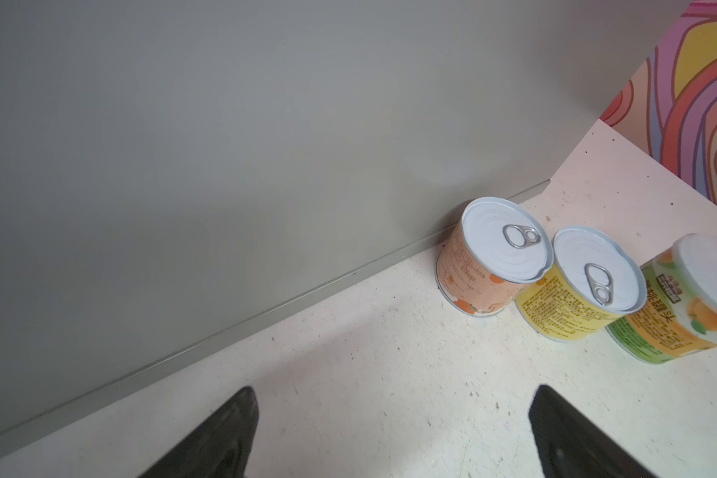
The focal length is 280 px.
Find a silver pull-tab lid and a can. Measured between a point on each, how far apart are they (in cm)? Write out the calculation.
Silver pull-tab lid: at (600, 290), depth: about 20.8 cm
Can: at (495, 257), depth: about 20.5 cm
Offset across the image: about 8.3 cm
Depth offset = 20.8 - 20.5 = 0.3 cm
Straight-line distance = sqrt(offset across the image^2 + depth offset^2) = sqrt(8.3^2 + 0.3^2) = 8.3 cm
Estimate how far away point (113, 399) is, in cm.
16.1
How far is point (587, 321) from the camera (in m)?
0.21
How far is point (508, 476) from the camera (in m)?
0.18
